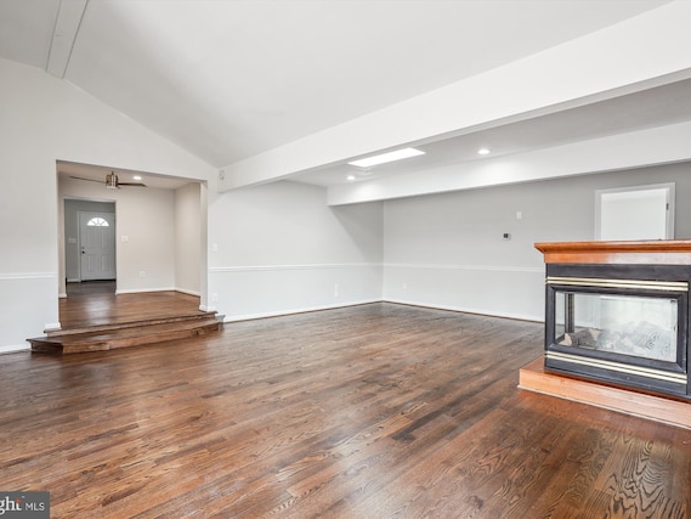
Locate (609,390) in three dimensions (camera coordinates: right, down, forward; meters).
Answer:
(1.94, 0.96, 2.70)

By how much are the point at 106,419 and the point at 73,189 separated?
692 cm

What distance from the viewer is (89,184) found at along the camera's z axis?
7886mm

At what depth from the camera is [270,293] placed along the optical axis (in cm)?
654

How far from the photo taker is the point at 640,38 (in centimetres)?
204

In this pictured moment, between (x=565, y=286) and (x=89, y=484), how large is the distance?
338 centimetres

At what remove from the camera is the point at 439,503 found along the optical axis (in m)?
1.68

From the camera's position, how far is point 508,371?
139 inches

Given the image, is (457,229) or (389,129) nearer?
(389,129)

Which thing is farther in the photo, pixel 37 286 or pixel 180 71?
pixel 37 286

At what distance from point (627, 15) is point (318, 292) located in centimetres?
603

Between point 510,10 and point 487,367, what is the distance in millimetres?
2953

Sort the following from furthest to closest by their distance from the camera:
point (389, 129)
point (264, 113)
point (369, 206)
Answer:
point (369, 206) > point (264, 113) > point (389, 129)

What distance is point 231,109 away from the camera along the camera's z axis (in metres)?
4.09

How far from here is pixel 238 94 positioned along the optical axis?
12.4ft

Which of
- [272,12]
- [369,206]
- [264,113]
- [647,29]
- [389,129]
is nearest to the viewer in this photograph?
[647,29]

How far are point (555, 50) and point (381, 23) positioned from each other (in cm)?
114

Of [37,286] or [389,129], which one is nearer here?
[389,129]

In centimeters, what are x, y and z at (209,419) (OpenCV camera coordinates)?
(-92, 109, 256)

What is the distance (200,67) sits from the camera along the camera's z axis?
3555mm

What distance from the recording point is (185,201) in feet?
27.2

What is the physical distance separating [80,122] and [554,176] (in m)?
5.85

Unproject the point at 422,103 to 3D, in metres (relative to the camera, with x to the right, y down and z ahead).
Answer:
(0.64, -1.29, 3.09)
